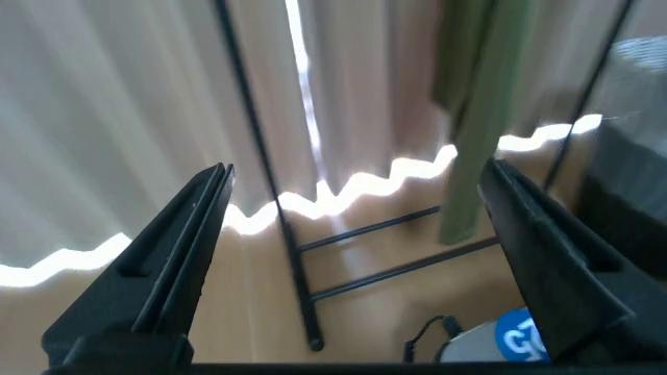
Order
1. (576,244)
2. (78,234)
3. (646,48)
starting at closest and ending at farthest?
(576,244)
(646,48)
(78,234)

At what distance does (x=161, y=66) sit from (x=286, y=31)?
11.02 inches

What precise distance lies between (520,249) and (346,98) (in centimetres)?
83.8

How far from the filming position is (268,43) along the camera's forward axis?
74.8cm

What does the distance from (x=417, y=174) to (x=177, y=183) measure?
0.765 m

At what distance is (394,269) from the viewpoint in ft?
3.093

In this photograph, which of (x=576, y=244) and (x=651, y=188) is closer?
(x=576, y=244)

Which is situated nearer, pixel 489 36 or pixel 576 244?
pixel 576 244

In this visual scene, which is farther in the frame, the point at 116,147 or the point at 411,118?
the point at 411,118

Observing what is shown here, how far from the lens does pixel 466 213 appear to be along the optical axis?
24.92 inches

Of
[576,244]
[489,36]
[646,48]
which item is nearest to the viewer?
[576,244]

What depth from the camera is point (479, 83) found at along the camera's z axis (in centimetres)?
49.3

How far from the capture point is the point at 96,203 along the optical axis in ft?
3.004

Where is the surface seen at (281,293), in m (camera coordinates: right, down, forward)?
(-0.129, 0.277, 0.906)

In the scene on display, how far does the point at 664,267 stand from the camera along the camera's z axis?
0.811 meters

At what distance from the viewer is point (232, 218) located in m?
1.073

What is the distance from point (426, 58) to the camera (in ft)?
2.986

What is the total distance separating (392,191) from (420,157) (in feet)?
0.493

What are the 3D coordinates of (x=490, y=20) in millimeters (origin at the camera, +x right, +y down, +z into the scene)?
(213, -227, 447)

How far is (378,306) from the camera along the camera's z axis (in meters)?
0.874

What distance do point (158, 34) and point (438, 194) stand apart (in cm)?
88.8

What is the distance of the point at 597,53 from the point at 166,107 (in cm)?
118.6

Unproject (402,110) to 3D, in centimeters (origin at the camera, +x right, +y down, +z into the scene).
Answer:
(21.7, -23.6, 101.2)
